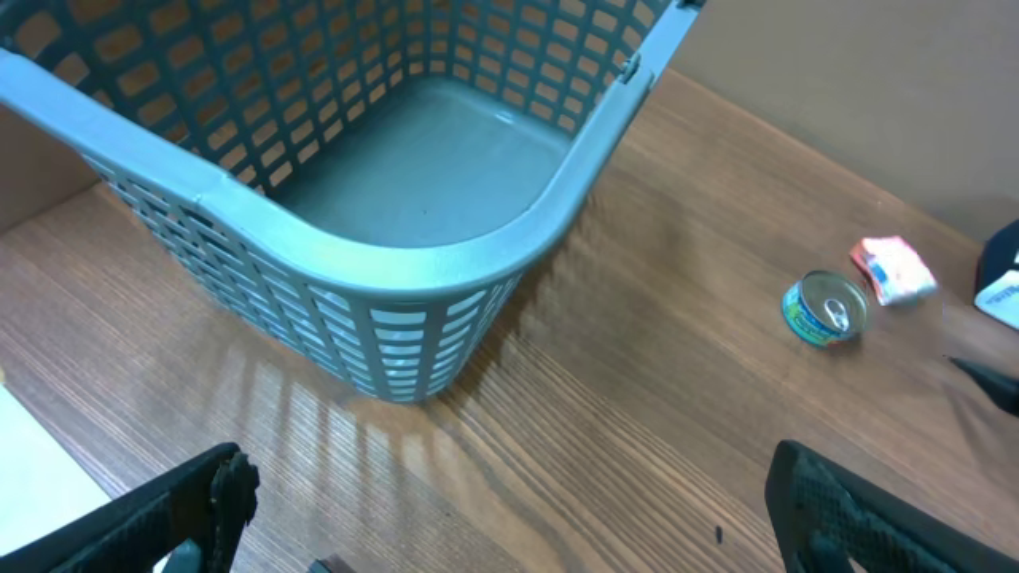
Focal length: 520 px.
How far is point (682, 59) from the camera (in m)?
0.741
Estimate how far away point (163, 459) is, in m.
0.374
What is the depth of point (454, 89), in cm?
58.8
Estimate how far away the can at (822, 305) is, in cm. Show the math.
Actual size ~ 7.2 cm
Endpoints: (799, 282), (854, 337)
Size in pixels = sqrt((854 - 799)**2 + (337 - 282)**2) = 78 px
Depth = focal length * actual size / size in pixels = 520 * 7.2 / 78 = 48.0 cm
